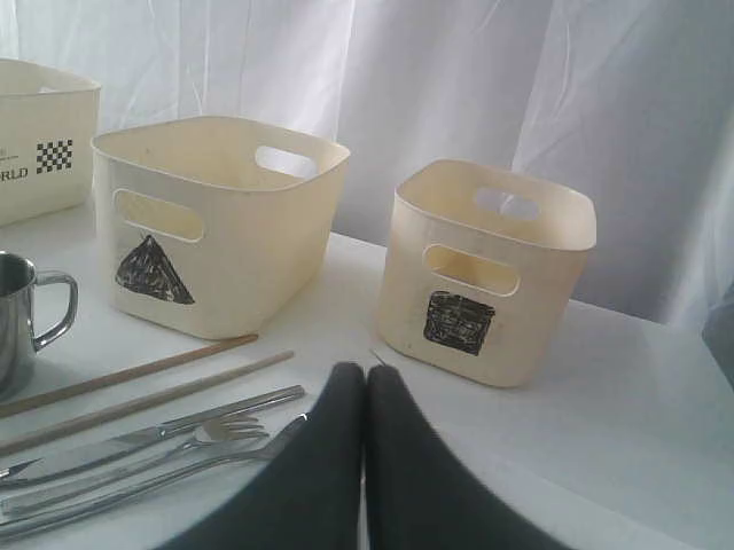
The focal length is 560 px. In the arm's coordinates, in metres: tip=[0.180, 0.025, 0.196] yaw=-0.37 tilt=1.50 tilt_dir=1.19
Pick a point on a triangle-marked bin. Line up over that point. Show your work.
Triangle-marked bin: pixel (211, 224)
Where the gripper would land: below the picture
Error right in the picture ≈ -0.109 m
Error up in the picture ≈ 0.327 m
Picture right, in the arm's axes = (cos(yaw), sin(yaw)) = (cos(-0.37), sin(-0.37)) = (0.932, -0.362)
Picture up, in the arm's axes = (-sin(yaw), cos(yaw)) = (0.362, 0.932)
Move = error right · picture right + error up · picture up = -0.109 · (0.932, -0.362) + 0.327 · (0.362, 0.932) = (0.017, 0.344) m
Target = tip + move = (0.180, 0.025) + (0.017, 0.344) = (0.197, 0.369) m
Length of the move = √(0.017² + 0.344²) = 0.344 m
Already lined up (within 0.02 m)? 0.344 ≥ 0.02, so no
